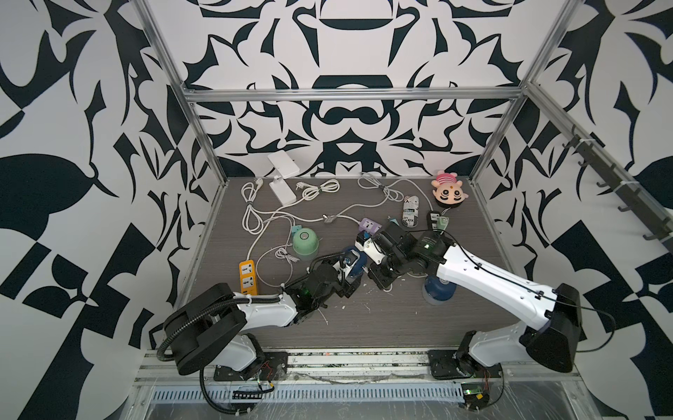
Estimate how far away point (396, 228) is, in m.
0.588
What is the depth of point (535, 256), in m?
0.895
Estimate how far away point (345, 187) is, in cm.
118.6
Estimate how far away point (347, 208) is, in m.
1.097
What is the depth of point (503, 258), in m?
1.040
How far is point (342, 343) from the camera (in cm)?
79.9
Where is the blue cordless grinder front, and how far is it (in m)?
(436, 291), 0.802 m
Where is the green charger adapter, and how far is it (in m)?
(441, 222), 0.981 m
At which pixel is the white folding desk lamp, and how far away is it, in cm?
(285, 168), 91.0 cm
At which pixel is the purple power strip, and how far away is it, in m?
(364, 222), 1.044 m
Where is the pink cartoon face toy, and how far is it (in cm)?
(448, 191), 106.5 cm
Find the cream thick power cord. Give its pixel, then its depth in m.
(329, 218), 1.049 m
